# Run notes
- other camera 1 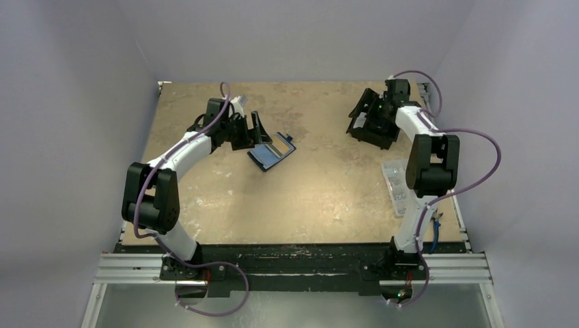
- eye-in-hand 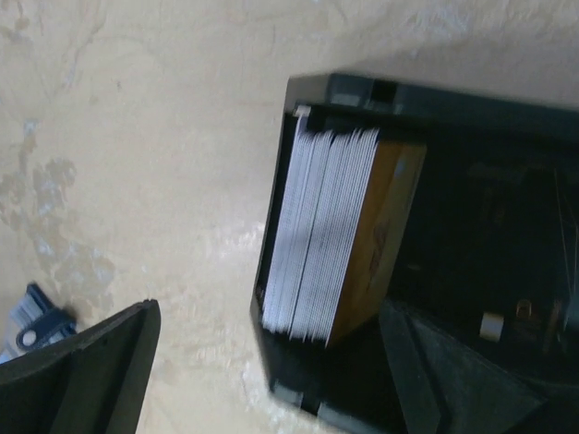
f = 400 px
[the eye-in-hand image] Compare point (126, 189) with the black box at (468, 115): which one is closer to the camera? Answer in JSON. {"value": "black box at (468, 115)"}
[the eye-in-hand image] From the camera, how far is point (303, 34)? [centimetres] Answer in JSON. {"value_cm": 20.5}
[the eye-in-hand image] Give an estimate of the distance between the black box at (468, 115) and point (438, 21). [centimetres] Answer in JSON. {"value_cm": 9.0}
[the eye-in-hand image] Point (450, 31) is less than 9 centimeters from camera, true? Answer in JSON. {"value": false}
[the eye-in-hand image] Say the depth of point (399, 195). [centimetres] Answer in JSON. {"value_cm": 17.2}
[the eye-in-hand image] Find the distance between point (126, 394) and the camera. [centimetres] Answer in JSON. {"value_cm": 11.1}
